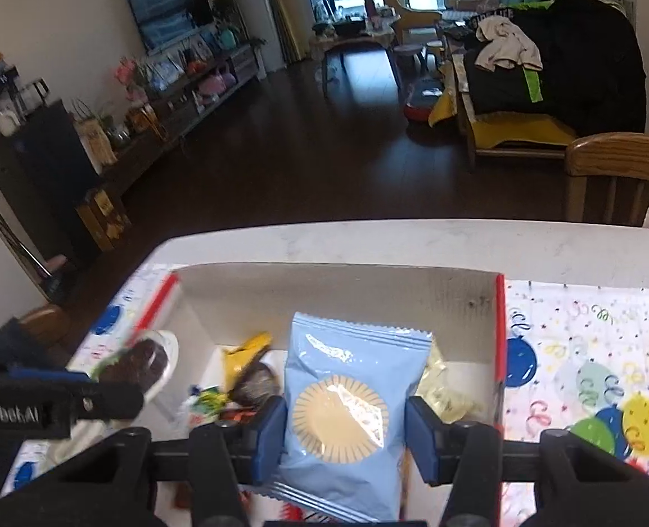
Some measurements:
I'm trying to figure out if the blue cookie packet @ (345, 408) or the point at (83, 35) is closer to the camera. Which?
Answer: the blue cookie packet @ (345, 408)
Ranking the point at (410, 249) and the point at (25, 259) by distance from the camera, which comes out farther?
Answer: the point at (25, 259)
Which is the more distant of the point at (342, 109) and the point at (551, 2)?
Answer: the point at (342, 109)
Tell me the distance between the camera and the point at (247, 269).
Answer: 0.35 m
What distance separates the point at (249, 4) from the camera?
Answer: 3.88 m
